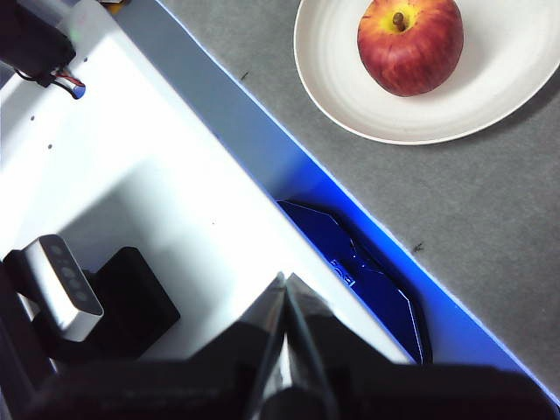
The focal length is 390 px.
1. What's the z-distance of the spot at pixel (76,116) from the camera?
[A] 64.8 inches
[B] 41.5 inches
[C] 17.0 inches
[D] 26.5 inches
C
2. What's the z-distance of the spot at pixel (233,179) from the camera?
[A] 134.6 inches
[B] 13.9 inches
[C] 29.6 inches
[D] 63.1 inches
B
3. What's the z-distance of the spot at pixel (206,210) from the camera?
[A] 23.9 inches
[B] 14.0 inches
B
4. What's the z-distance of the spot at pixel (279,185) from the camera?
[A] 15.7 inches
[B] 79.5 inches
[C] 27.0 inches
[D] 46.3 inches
D
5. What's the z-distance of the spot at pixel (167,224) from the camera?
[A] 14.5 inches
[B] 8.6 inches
A
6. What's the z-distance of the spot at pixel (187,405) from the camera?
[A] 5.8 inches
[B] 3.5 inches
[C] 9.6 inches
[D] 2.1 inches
D
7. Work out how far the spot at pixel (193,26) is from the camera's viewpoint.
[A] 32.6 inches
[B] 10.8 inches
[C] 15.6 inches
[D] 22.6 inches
C
